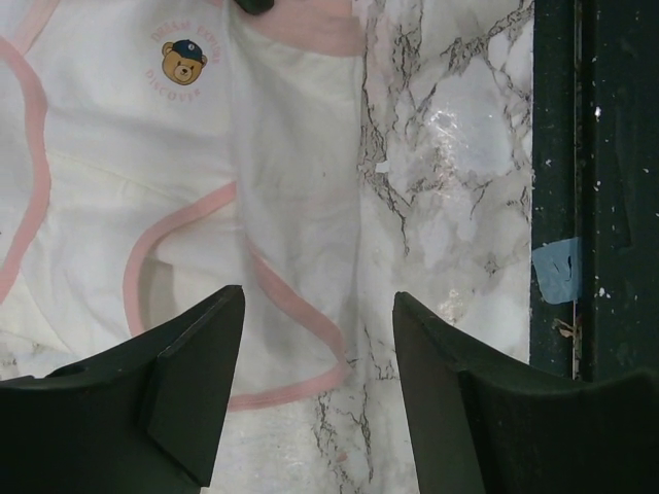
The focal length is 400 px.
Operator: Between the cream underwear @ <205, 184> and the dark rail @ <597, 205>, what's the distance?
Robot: about 19 centimeters
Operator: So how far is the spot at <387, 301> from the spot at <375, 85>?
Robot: about 11 centimeters
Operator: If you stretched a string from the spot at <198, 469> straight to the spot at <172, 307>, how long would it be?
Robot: about 11 centimeters
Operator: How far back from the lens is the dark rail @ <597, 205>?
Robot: about 20 centimeters
